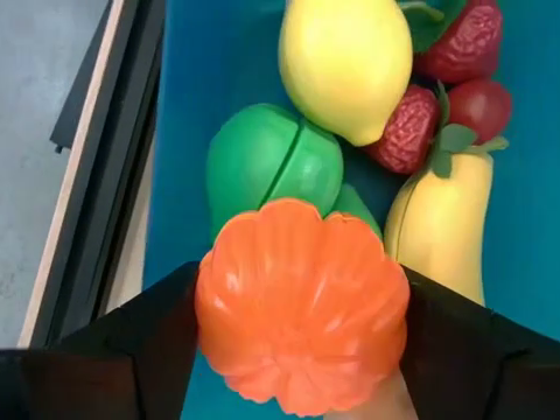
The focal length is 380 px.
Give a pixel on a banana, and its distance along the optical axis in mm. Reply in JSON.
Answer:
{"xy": [447, 219], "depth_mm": 129}

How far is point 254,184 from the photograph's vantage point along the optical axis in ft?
0.392

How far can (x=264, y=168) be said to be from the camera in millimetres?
119

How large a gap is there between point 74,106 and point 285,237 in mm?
524

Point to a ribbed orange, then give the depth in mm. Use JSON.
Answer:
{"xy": [303, 306], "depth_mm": 75}

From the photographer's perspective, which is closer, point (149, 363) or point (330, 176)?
point (149, 363)

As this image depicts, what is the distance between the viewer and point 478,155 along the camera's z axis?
13.6cm

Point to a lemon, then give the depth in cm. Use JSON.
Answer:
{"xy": [345, 63], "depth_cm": 11.6}

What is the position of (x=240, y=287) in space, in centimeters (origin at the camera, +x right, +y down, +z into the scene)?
(-0.8, 1.6, 7.7)

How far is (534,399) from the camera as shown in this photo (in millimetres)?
53

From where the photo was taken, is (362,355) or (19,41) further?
(19,41)

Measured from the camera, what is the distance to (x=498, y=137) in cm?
14.2

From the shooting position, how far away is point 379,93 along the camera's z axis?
0.401ft

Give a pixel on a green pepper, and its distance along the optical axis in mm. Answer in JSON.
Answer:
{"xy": [270, 165], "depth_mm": 119}

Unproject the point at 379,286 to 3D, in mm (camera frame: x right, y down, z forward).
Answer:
(20, 16, 79)

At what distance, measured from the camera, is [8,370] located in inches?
1.33

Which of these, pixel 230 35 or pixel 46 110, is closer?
pixel 230 35

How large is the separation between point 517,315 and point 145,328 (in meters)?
0.129

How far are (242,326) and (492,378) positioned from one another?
0.045 metres

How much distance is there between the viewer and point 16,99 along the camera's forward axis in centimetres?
107.3

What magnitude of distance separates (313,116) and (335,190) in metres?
0.026
